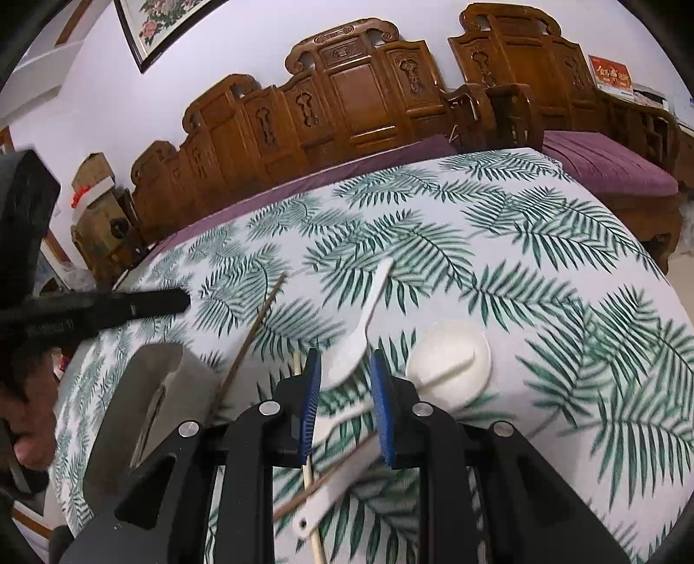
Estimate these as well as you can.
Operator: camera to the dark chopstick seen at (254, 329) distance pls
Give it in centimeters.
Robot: The camera is 27.7 centimeters from the dark chopstick seen at (254, 329).
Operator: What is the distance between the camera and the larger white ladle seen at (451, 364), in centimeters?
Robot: Roughly 16.0 centimeters from the viewpoint.
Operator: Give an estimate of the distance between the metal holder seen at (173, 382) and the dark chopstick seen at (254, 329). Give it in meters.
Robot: Close to 0.113 meters.
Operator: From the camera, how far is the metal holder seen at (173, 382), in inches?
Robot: Estimated at 7.0 inches.
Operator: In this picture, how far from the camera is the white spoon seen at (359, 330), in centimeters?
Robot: 22.3 centimeters or so.
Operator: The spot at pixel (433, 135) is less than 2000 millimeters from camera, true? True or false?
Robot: true
